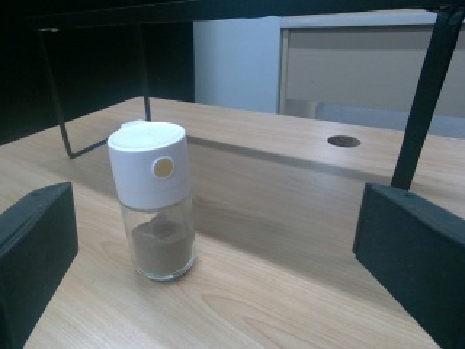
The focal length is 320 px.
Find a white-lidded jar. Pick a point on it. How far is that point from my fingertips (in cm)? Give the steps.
Where the fingertips would meet: at (212, 192), depth ≈ 11.2 cm
White-lidded jar: at (147, 144), depth ≈ 29.0 cm
Ahead = object depth - fingertip depth = 29.0 - 11.2 = 17.8 cm
Right of the fingertips ≈ -4.5 cm
Down from the fingertips ≈ -3.4 cm
Straight-line distance = sqrt(ahead^2 + right^2 + down^2) = sqrt(17.8^2 + (-4.5)^2 + (-3.4)^2) = 18.7 cm
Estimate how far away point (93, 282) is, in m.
0.367
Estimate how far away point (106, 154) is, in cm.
70.9
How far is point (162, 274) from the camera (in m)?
0.352
